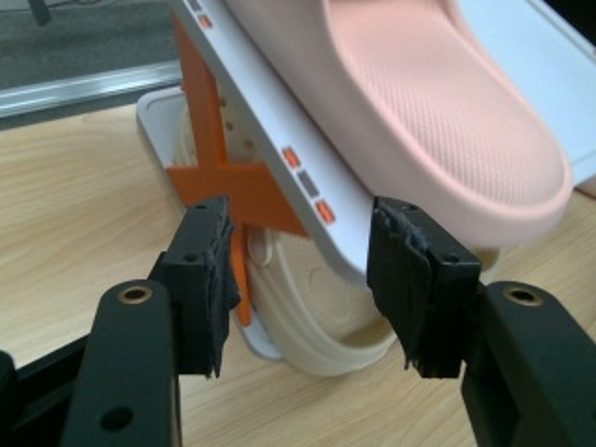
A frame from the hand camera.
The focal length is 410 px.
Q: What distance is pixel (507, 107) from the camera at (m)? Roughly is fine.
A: 0.17
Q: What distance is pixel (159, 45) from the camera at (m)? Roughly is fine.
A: 1.29
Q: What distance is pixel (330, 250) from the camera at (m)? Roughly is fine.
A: 0.15
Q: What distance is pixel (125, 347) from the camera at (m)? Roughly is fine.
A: 0.06
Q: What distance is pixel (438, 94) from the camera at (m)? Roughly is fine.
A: 0.16
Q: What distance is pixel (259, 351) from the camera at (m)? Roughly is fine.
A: 0.28
